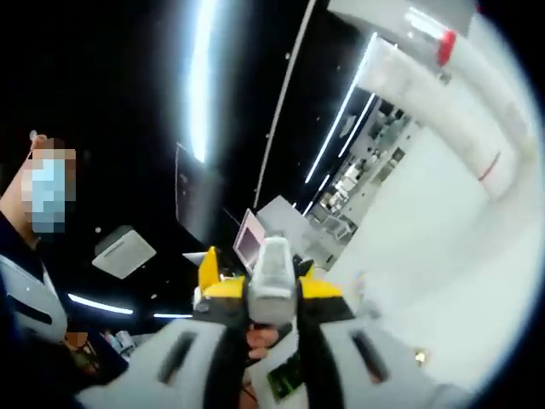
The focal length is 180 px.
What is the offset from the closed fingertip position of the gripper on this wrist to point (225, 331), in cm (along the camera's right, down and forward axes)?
(-3.0, -0.5, -7.2)

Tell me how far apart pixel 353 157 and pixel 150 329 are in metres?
8.170

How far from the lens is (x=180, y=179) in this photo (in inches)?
33.70

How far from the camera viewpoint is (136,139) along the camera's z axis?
153.2cm

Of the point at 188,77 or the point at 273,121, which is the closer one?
the point at 188,77

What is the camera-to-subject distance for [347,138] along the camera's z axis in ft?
15.982

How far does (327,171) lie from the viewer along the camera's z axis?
539.4cm

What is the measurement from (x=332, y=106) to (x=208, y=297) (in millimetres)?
4746

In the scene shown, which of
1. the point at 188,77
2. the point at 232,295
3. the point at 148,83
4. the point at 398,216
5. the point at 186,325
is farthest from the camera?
the point at 188,77

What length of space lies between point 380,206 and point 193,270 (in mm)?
4831

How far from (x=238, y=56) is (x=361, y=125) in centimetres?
430.7

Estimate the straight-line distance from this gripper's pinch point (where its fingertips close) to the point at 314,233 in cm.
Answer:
457.5

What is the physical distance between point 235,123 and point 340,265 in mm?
2601

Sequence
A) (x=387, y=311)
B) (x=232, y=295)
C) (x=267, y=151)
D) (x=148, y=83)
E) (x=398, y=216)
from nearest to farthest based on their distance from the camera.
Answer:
(x=232, y=295) < (x=387, y=311) < (x=398, y=216) < (x=148, y=83) < (x=267, y=151)

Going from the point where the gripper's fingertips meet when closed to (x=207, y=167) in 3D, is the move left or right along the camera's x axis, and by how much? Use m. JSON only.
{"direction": "left", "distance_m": 0.280}

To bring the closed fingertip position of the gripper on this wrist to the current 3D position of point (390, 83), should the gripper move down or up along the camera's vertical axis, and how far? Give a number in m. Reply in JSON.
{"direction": "up", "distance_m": 0.159}

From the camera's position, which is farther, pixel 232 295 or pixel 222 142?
pixel 222 142

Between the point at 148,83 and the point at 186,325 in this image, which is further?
the point at 148,83

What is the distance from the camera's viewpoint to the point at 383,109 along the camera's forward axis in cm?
372.3

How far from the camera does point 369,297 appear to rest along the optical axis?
0.165 meters

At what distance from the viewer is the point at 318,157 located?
500.4 cm

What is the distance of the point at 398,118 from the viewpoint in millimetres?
3506

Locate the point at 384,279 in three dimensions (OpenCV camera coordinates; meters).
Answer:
(0.167, 0.115, 0.208)

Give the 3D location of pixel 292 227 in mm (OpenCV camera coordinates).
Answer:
(570, 707, 4842)

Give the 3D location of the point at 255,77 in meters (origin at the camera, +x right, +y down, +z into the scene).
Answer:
(-0.234, -1.760, 2.067)

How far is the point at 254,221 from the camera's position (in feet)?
2.633

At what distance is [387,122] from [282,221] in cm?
413.5
